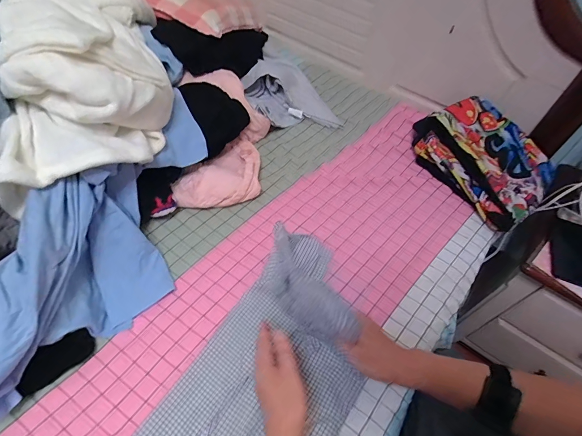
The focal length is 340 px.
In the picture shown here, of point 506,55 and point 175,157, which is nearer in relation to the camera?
point 175,157

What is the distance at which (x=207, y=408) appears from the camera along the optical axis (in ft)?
1.704

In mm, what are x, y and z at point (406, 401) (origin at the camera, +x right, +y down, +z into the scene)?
(189, 300, 550)

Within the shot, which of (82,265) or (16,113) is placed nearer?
(16,113)

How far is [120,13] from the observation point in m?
0.779

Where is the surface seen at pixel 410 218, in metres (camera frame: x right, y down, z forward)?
(0.267, 0.002, 0.755)

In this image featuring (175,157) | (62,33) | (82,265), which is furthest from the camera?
(175,157)

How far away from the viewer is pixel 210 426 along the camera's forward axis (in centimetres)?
50.3

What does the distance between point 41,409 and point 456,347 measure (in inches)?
43.78

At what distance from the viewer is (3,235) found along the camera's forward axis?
52.9 cm

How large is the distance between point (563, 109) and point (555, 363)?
2.026 ft

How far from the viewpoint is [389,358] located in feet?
1.432

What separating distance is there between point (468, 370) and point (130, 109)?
0.626 meters

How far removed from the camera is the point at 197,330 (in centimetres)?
59.8

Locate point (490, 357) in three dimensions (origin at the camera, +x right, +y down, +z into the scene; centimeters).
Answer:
(59.2, 41.4, 100.3)

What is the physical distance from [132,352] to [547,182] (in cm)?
95.4

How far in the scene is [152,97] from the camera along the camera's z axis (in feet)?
1.986

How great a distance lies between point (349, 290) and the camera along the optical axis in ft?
2.123

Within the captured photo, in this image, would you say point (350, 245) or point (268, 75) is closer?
point (350, 245)

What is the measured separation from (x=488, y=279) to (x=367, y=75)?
0.781 metres

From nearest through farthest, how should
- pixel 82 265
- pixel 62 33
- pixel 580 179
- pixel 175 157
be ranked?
pixel 62 33
pixel 82 265
pixel 175 157
pixel 580 179

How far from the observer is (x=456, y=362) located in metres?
0.427

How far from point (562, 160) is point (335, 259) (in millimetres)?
709
